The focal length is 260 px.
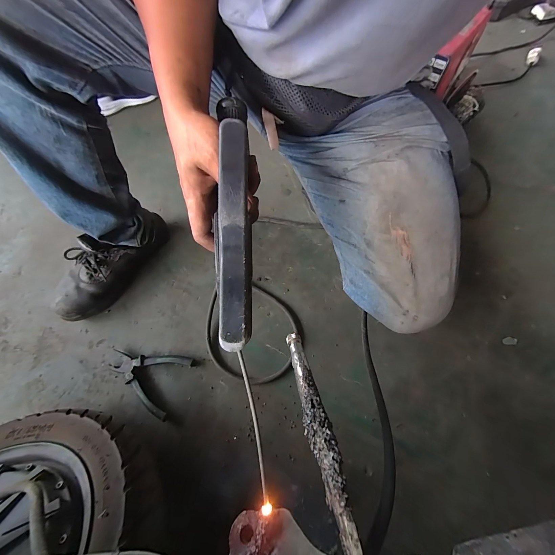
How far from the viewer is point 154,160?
2.468 feet

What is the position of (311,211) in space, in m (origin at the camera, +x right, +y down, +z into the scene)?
(0.087, -0.169, 0.671)

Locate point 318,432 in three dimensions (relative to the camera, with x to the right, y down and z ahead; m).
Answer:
(0.037, 0.140, 0.236)

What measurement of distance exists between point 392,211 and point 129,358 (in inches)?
21.40

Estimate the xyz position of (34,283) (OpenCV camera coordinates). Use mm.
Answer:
(-572, 14, 615)

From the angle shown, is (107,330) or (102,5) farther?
(107,330)

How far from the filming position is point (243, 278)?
246 mm

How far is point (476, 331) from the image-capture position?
1.780ft

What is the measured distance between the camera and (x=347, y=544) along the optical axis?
186 mm

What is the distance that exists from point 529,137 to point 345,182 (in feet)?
2.673

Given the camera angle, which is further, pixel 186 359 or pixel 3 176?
pixel 3 176

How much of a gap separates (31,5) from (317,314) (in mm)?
568

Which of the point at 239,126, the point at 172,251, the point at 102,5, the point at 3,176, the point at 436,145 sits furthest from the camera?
the point at 3,176

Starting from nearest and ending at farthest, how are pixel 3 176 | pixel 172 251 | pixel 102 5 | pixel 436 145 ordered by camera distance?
pixel 102 5 → pixel 436 145 → pixel 172 251 → pixel 3 176

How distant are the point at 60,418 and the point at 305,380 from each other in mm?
419

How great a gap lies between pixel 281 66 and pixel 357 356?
48.7cm

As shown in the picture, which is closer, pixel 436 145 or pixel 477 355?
pixel 436 145

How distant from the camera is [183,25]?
0.258 metres

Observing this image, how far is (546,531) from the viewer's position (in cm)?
18.1

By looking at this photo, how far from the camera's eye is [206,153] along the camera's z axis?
0.788ft

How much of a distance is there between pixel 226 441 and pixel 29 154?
54.0 centimetres

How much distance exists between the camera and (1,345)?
1.822 feet

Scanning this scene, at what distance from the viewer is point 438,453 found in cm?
45.4
